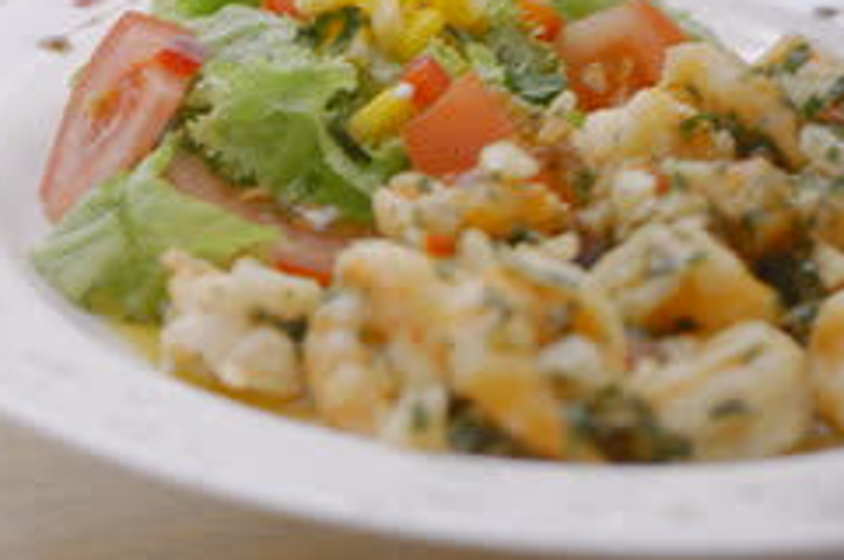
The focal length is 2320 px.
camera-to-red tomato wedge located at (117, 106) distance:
47 centimetres
